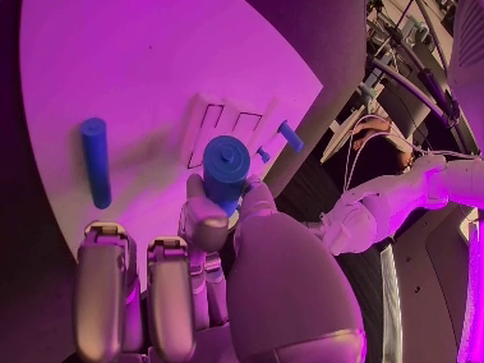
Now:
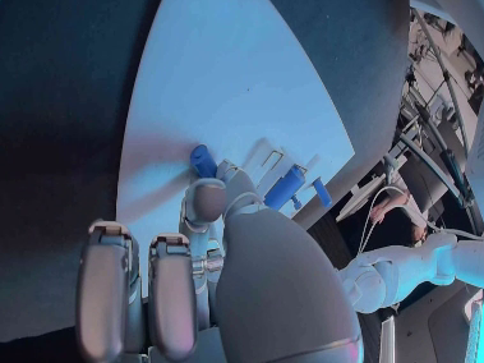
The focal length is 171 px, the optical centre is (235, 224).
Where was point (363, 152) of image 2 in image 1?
[333, 84]
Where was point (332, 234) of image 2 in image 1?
[319, 176]
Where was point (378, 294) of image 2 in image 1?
[369, 231]
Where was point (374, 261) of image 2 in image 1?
[361, 196]
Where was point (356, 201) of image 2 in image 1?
[339, 138]
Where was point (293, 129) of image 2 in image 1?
[232, 74]
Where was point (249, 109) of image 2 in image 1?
[163, 69]
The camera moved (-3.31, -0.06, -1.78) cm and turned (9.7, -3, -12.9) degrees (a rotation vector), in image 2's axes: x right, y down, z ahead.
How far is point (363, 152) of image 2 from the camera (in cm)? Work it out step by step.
Match in image 1: (333, 84)
Lens distortion: too large to triangulate
Depth by eye ~ 34.2 cm
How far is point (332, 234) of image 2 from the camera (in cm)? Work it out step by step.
Match in image 1: (319, 176)
Lens distortion: too large to triangulate
Depth by eye ~ 210.2 cm
